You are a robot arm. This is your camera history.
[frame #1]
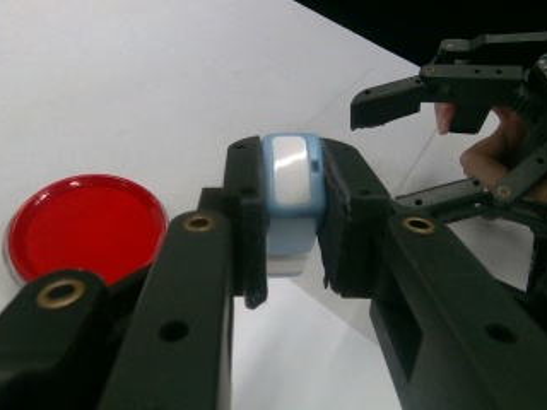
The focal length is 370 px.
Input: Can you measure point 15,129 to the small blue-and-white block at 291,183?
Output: 22.2 cm
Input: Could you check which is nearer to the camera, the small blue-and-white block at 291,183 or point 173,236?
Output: point 173,236
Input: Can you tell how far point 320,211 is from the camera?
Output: 10.0 cm
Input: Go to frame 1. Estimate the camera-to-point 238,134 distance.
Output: 28.6 cm
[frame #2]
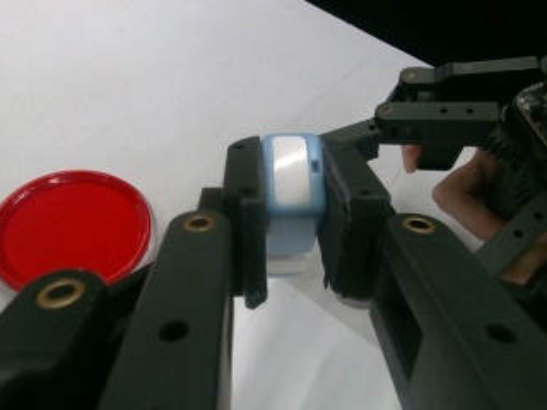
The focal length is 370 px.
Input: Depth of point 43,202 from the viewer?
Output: 18.8 cm
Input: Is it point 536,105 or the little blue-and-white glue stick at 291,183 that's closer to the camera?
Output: the little blue-and-white glue stick at 291,183
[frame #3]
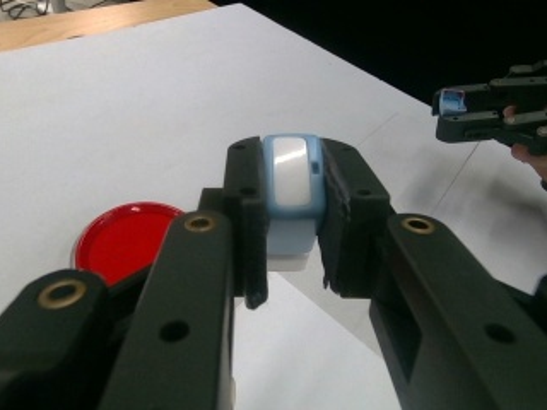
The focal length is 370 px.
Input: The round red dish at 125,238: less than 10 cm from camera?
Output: no
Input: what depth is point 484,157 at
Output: 41.1 cm
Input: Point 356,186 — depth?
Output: 8.7 cm
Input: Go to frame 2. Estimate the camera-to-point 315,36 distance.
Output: 40.6 cm
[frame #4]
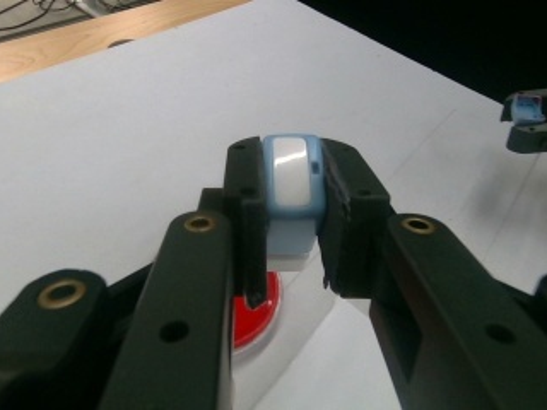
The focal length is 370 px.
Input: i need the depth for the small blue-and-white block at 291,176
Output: 10.1 cm
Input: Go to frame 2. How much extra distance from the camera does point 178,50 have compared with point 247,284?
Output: 23.1 cm
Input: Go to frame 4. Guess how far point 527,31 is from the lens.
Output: 53.3 cm
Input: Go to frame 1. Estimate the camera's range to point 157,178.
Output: 23.9 cm
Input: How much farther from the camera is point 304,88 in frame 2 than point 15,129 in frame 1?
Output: 10.3 cm
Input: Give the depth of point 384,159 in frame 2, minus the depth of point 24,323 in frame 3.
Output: 24.7 cm
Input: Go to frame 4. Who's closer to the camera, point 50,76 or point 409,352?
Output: point 409,352
